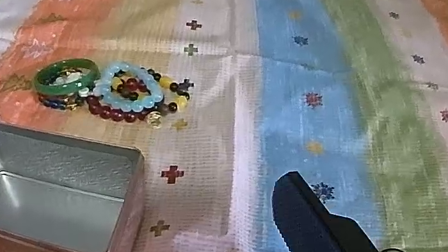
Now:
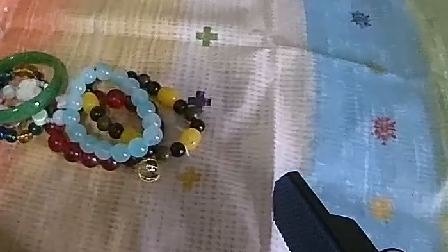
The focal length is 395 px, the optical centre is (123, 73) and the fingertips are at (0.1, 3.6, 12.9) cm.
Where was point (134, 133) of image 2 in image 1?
[146, 95]
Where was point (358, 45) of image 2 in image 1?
[296, 54]
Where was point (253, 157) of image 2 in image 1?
[221, 114]
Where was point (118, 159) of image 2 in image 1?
[135, 111]
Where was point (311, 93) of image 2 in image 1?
[259, 79]
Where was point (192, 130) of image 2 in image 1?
[182, 97]
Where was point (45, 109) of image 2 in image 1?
[87, 87]
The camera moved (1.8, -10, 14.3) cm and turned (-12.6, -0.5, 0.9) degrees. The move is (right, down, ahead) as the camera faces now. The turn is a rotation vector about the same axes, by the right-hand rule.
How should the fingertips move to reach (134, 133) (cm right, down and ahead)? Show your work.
Same point in image 1: (146, 95)
Lens distortion: small
With the camera's turn undone = (146, 95) rotated by (12.6, 0.5, -0.9) degrees = (149, 7)
Parallax in y = 7 - 133 = -126 px
Pixels from centre = 7 - 73 = -66 px
Depth = (focal length * move down - pixels from centre * move ahead) / parallax = (395 * (-10) - (-66) * 14.3) / (-126) = (-3950 - (-943.8)) / (-126) = -3006.2 / (-126) = 23.9 cm
Right of the camera = (x - centre x) * depth / focal length = (134 - 123) * 23.9 / 395 = 0.7 cm
Down from the camera = (y - centre y) * depth / focal length = (133 - 73) * 23.9 / 395 = 3.6 cm
From the fingertips = (right, down, depth) - fingertips = (0.7, 3.6, 23.9) - (0.1, 3.6, 12.9) = (0.6, 0.0, 11.0) cm
If I closed now, would that point be between the fingertips? no
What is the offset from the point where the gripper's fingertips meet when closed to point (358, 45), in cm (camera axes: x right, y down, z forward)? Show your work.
Same point in image 1: (296, 54)
Lens distortion: large, but it mostly cancels out here
With the camera's turn undone = (296, 54) rotated by (12.6, 0.5, -0.9) degrees = (306, -39)
Parallax in y = -39 - 45 = -84 px
Pixels from centre = -39 - 73 = -112 px
Depth = (focal length * move down - pixels from centre * move ahead) / parallax = (395 * (-10) - (-112) * 14.3) / (-84) = (-3950 - (-1601.6)) / (-84) = -2348.4 / (-84) = 28.0 cm
Right of the camera: about 19.1 cm
Down from the camera: about -2.3 cm
From the fingertips = (right, down, depth) - fingertips = (19.1, -2.3, 28.0) - (0.1, 3.6, 12.9) = (19.0, -5.9, 15.1) cm
If I closed now, would that point be between the fingertips? no
